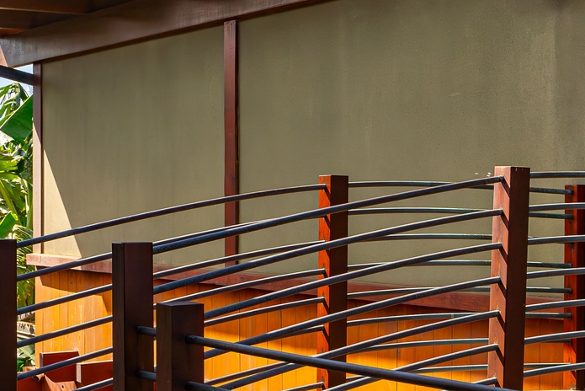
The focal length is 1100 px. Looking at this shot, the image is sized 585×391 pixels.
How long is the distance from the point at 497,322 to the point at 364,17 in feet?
11.6

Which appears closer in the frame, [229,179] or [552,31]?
[552,31]

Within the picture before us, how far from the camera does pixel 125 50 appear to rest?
9.88 m

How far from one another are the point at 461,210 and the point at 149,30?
153 inches

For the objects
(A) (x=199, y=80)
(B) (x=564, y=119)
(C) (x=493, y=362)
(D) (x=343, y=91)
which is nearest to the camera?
(C) (x=493, y=362)

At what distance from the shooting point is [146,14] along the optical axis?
9366mm

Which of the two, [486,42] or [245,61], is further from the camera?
[245,61]

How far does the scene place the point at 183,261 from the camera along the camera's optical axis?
30.4 feet

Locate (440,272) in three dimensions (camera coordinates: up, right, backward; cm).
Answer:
(-47, 90, -663)

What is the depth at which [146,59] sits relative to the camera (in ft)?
31.4

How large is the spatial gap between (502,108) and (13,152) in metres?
9.94

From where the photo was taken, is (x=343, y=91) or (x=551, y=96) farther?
(x=343, y=91)

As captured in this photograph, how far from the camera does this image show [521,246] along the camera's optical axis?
4.07 m

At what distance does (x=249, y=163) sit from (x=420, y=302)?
7.08 ft

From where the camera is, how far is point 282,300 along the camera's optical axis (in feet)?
24.0

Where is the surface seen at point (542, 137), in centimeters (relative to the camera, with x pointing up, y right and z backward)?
(32, 138, -597)

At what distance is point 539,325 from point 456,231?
728 mm

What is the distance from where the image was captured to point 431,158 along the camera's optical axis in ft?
21.9

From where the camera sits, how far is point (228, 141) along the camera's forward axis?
27.6 ft

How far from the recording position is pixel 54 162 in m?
11.1

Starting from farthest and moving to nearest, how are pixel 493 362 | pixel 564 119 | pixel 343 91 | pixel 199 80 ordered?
1. pixel 199 80
2. pixel 343 91
3. pixel 564 119
4. pixel 493 362

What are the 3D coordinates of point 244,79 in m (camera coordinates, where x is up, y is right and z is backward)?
(0.87, -0.35, -8.32)

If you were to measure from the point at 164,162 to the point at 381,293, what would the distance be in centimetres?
375
